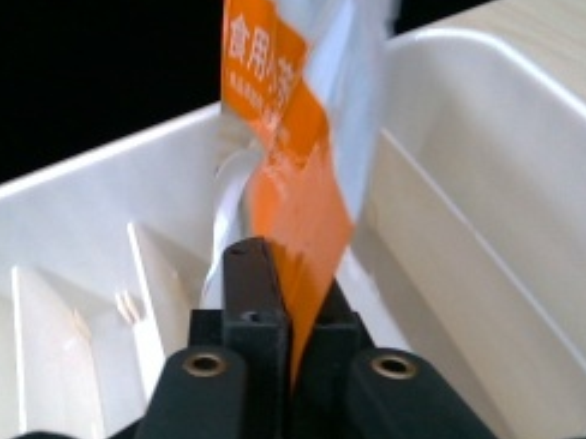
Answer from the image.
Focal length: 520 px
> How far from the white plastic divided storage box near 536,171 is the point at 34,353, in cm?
Somewhere around 18.8 centimeters.
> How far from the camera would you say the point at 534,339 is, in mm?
Estimated at 168 millimeters.
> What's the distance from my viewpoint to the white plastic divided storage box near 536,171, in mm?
Maybe 191 millimeters.
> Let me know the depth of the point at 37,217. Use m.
About 0.189 meters from the camera.
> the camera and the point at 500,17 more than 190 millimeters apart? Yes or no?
Yes.
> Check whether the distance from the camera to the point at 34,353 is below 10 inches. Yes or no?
Yes.
